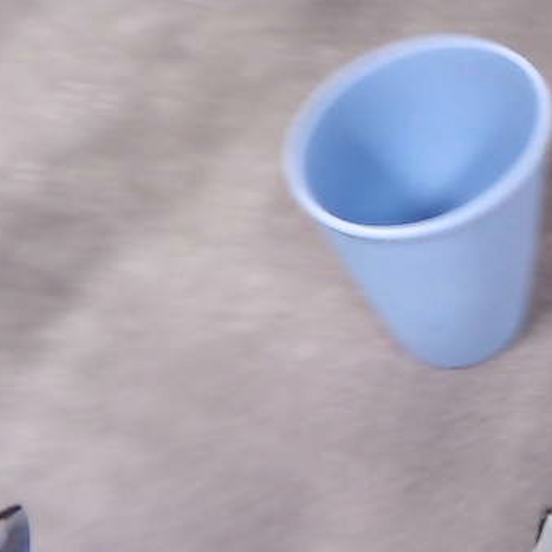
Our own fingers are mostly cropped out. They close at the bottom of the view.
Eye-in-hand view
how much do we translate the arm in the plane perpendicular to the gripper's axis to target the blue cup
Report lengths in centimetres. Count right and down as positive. [+4.9, -5.4]
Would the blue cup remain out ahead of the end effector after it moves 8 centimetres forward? Yep.
